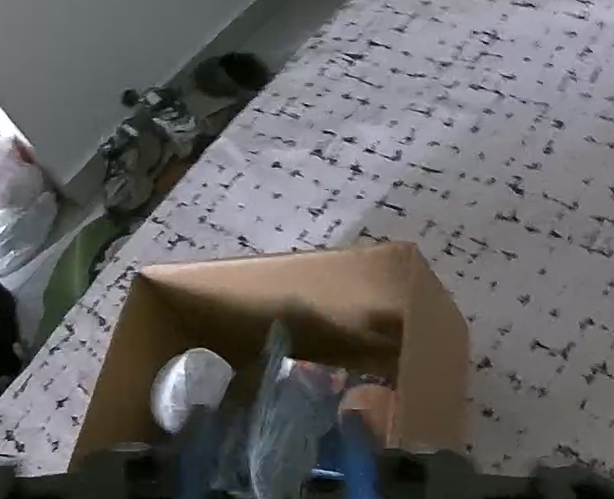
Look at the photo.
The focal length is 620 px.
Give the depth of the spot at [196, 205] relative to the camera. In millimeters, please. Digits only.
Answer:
461
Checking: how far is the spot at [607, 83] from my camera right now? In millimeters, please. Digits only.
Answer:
385
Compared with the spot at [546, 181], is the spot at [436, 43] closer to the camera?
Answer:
No.
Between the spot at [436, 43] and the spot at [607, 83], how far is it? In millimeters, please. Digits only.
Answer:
151
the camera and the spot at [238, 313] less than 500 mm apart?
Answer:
Yes.
